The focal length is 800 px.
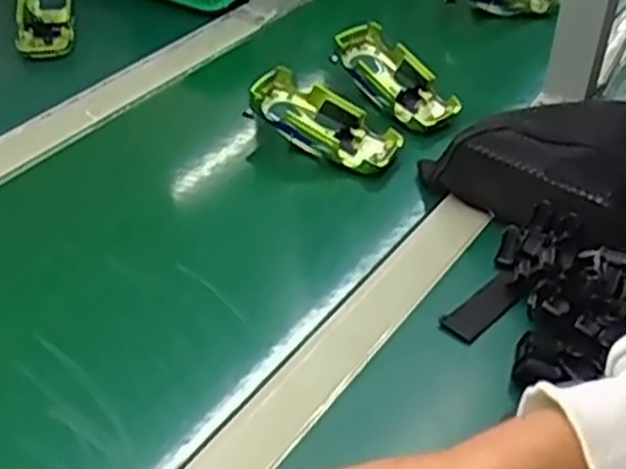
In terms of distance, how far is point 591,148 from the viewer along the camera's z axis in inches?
22.13

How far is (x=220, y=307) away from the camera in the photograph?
0.550 metres

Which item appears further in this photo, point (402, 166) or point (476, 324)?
point (402, 166)

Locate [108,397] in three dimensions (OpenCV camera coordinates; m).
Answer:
(-0.125, 0.099, 0.489)

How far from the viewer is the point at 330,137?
67.5 cm

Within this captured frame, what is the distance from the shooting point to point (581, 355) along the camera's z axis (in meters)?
0.491

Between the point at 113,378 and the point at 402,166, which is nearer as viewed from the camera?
the point at 113,378

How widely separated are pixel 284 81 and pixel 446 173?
0.599 ft

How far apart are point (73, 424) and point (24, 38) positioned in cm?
49.0

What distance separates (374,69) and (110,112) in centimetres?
25.3

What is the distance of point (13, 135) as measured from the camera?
27.98 inches

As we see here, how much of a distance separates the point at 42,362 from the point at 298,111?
32.2 cm

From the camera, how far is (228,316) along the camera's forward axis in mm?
543

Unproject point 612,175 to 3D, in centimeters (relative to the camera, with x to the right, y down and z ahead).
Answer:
(21.1, -4.1, 56.5)

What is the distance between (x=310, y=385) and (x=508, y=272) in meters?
0.171

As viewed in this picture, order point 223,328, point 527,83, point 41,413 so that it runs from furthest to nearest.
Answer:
point 527,83, point 223,328, point 41,413

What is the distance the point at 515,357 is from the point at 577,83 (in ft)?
1.274

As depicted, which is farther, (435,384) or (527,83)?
(527,83)

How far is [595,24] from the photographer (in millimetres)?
724

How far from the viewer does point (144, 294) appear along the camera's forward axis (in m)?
0.556

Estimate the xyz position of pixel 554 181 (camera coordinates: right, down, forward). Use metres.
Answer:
(0.170, -0.038, 0.563)

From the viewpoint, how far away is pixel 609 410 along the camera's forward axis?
235 mm

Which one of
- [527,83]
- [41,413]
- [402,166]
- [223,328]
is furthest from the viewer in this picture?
[527,83]
